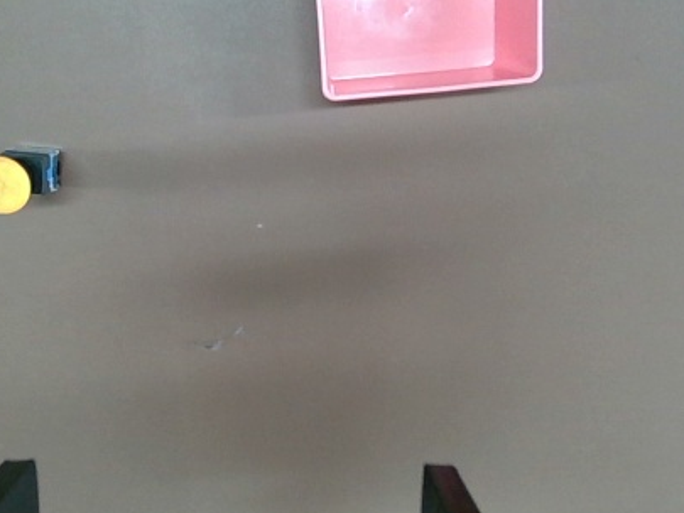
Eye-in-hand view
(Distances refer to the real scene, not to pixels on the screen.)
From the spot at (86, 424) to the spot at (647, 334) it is 19.2 inches.
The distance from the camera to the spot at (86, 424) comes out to 21.7 inches.
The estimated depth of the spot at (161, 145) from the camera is 19.3 inches.
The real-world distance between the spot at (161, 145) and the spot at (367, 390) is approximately 10.6 inches.
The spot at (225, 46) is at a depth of 18.7 inches.
